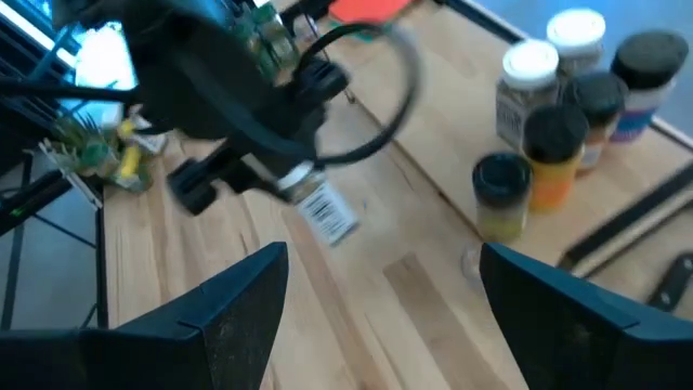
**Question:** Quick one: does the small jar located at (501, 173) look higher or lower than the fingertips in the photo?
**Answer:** In the photo, the small jar located at (501, 173) appears higher than the fingertips.

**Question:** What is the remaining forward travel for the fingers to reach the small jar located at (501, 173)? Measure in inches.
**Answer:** 6.4 in forward.

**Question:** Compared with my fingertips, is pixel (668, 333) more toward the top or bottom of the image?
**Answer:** Pixel (668, 333) is closer to the bottom edge than the fingertips.

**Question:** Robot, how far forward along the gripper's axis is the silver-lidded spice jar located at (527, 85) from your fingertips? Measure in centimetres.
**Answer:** Something like 22.3 cm.

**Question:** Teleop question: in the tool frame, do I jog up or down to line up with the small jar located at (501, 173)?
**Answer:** Shift down.

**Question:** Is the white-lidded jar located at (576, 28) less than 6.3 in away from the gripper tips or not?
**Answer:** No.

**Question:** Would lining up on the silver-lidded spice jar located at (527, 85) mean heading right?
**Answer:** Yes.

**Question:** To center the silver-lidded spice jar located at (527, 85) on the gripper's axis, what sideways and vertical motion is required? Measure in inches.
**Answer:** Go 5.6 in right and 1.6 in up.

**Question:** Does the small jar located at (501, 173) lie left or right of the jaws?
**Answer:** My answer: right.

